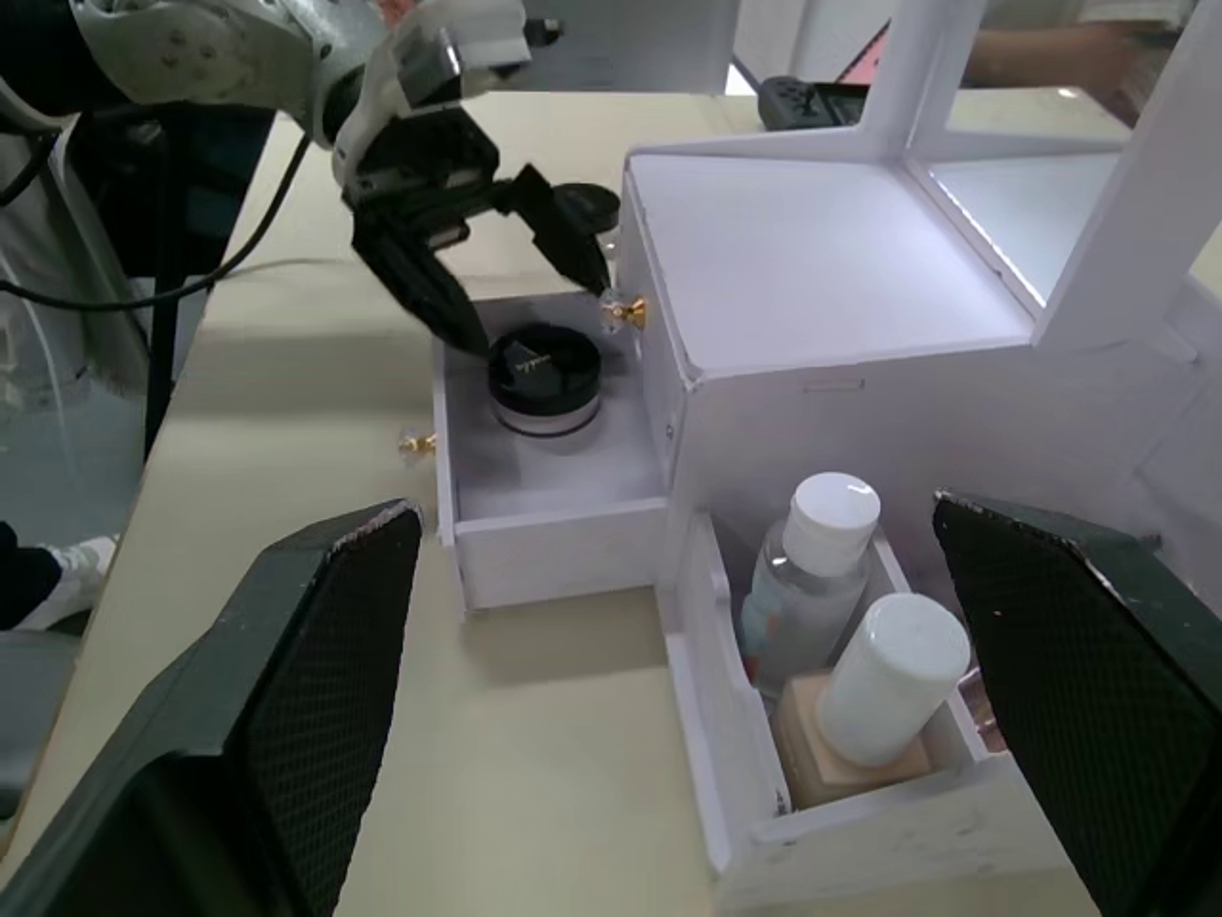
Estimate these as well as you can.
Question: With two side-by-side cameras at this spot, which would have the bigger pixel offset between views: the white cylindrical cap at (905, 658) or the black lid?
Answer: the white cylindrical cap

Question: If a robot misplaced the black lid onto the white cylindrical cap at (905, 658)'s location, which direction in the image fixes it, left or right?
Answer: left

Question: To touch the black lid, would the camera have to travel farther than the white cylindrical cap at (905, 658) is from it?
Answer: yes

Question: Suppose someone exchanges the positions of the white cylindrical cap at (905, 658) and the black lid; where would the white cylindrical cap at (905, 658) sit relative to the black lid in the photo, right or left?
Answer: left

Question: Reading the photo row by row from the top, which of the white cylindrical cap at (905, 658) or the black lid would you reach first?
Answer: the black lid

